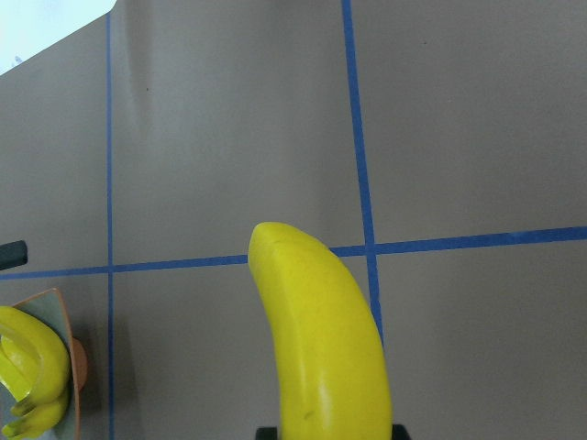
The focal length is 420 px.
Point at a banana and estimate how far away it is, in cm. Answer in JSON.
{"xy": [335, 396], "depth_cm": 11.6}
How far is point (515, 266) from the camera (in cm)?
33.9
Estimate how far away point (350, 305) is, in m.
0.140
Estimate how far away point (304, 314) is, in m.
0.136
